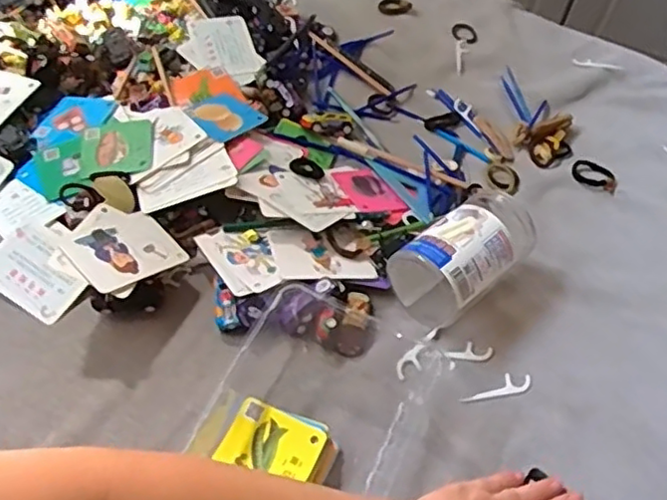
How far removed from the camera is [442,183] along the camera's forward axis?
2.468ft

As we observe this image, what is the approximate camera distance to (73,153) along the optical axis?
0.692 metres

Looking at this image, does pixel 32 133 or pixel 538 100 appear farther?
pixel 538 100

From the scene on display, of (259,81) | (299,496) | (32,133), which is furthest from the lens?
(259,81)

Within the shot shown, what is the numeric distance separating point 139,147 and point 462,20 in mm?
543

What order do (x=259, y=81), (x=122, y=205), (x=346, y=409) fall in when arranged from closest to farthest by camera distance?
(x=346, y=409)
(x=122, y=205)
(x=259, y=81)

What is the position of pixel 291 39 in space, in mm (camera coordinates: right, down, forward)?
(-56, -279, 856)

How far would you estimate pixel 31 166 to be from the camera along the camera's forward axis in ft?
2.240

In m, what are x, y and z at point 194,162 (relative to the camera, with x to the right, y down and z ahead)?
(-0.146, -0.092, 0.681)

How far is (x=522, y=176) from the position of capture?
0.776 meters

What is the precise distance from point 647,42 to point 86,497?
5.028 feet

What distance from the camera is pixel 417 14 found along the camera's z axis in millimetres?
978

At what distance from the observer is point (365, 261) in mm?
656

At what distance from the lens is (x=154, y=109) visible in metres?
0.745

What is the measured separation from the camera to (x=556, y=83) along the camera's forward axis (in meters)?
0.885

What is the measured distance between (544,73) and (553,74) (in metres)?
0.014

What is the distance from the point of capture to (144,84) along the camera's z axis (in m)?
0.796

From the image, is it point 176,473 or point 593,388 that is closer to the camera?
point 176,473

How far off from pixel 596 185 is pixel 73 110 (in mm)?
619

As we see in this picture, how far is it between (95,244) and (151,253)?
5.1cm

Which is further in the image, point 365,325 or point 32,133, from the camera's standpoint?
point 32,133

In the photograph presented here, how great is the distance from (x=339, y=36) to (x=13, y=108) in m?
0.437

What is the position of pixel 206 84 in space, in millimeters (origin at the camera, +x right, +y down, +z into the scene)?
(-151, -197, 768)
